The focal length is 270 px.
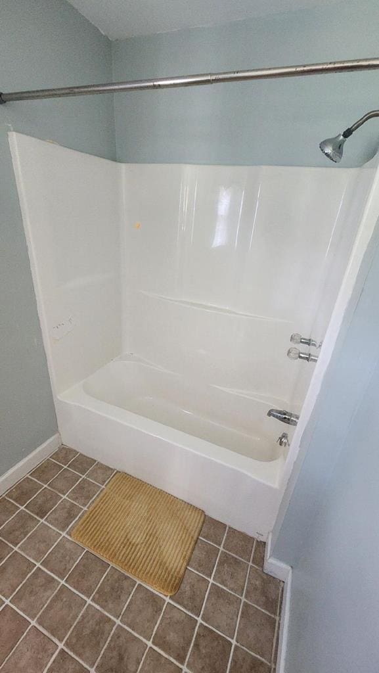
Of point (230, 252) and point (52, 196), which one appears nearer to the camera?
point (52, 196)

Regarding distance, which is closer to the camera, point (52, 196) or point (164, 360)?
point (52, 196)

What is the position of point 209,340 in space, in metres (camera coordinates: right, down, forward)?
(0.14, 0.03, 1.83)

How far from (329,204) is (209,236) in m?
0.65

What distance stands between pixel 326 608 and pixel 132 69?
8.03 feet

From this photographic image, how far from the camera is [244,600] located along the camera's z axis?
43.5 inches

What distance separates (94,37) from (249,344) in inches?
73.5

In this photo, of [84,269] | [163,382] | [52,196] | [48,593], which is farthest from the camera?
[163,382]

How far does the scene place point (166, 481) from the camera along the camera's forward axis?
4.80 ft

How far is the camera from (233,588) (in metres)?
1.14

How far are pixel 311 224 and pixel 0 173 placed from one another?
57.4 inches

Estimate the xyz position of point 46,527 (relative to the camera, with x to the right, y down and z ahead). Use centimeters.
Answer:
(-70, 93, 130)

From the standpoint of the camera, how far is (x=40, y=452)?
1618 mm

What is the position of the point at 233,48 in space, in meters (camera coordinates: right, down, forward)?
(0.22, -1.41, 1.31)

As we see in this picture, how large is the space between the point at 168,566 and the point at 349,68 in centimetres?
179

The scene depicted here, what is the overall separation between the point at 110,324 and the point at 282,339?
3.93ft

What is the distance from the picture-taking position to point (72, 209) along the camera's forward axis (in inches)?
56.9

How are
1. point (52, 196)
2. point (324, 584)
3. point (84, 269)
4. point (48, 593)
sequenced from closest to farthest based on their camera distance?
point (324, 584) → point (48, 593) → point (52, 196) → point (84, 269)

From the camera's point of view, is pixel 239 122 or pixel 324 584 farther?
pixel 239 122

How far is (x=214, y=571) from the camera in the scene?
1.19 metres

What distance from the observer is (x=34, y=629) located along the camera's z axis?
98 cm

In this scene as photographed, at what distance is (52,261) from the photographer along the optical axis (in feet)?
4.62

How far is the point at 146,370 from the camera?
2.06 m
